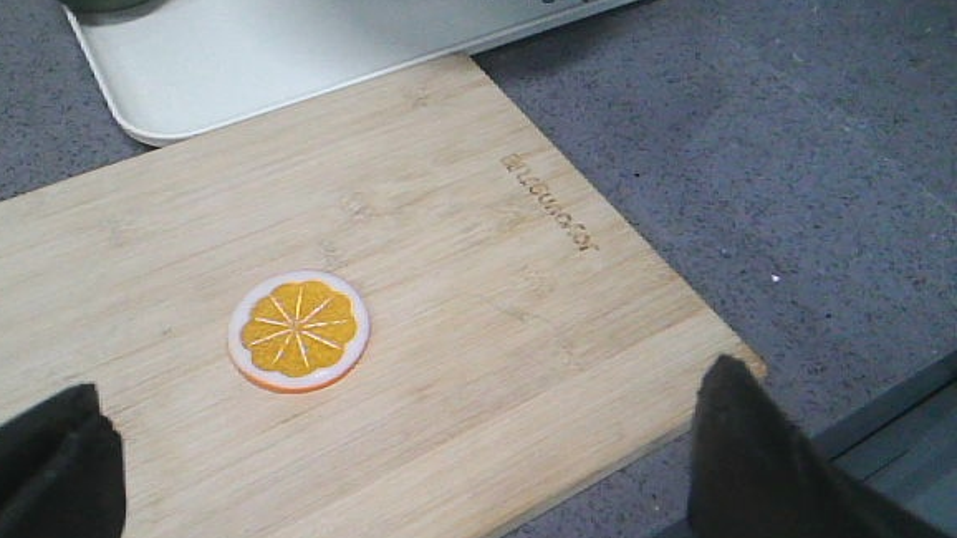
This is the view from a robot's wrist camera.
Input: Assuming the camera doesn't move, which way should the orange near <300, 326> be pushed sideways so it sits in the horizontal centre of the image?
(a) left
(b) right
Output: b
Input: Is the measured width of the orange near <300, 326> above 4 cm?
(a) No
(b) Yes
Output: b
